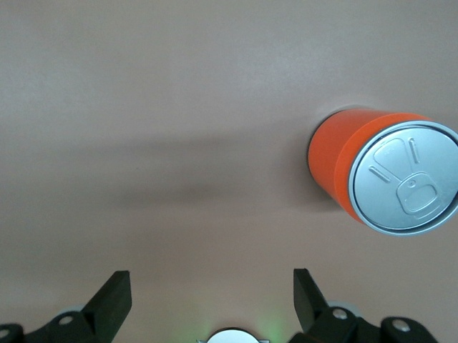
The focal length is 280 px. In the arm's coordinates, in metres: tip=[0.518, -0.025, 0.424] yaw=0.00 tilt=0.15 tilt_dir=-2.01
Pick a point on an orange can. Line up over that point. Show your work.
Orange can: at (387, 164)
Spot straight below the gripper: (236, 150)
Error right in the picture ~ 0.210 m
Error up in the picture ~ 0.015 m, after correcting for the viewing angle (in raw pixels, the point is below the landing spot)
Picture right, in the arm's axes = (cos(yaw), sin(yaw)) = (cos(0.00), sin(0.00)) = (1.000, 0.000)
Picture up, in the arm's axes = (-sin(yaw), cos(yaw)) = (0.000, 1.000)
Move = error right * picture right + error up * picture up = 0.210 * (1.000, 0.000) + 0.015 * (0.000, 1.000) = (0.210, 0.015) m
New position = tip + move = (0.518, -0.025) + (0.210, 0.015) = (0.728, -0.010) m
Distance to move = sqrt(0.210**2 + 0.015**2) = 0.211 m
Lined up to begin with (within 0.02 m)? 0.211 >= 0.02, so no
